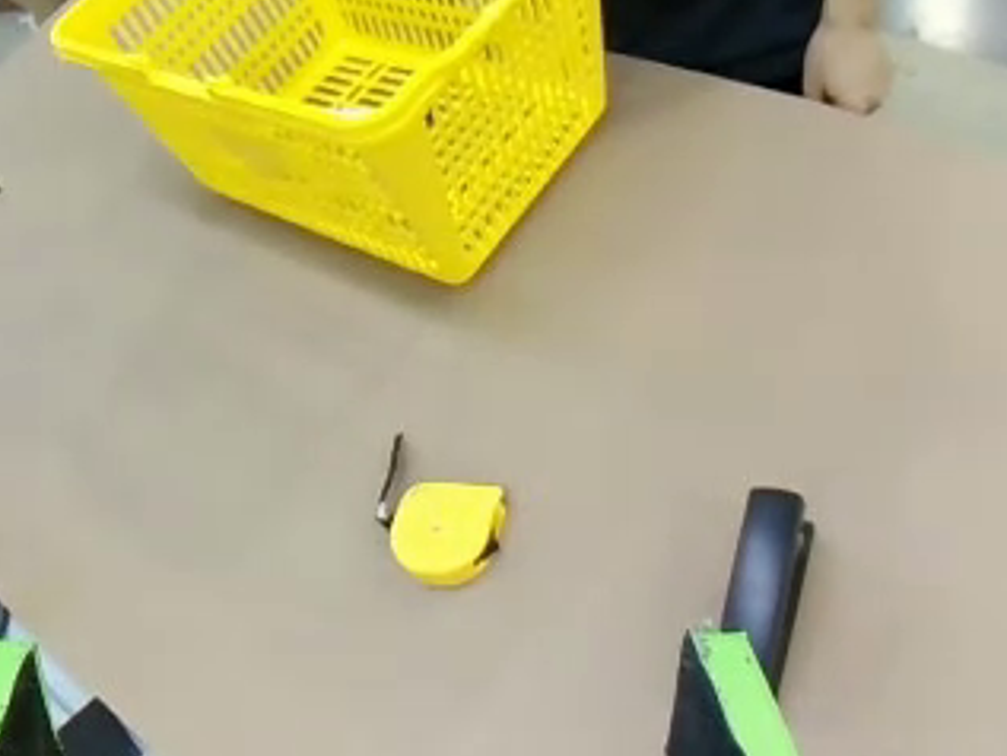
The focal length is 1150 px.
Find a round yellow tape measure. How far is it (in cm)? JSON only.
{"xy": [443, 528], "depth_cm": 63.4}
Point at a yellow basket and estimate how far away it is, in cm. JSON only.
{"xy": [357, 33], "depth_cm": 97.0}
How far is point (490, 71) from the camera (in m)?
0.66
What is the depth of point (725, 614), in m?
0.53
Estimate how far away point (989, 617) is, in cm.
49.9
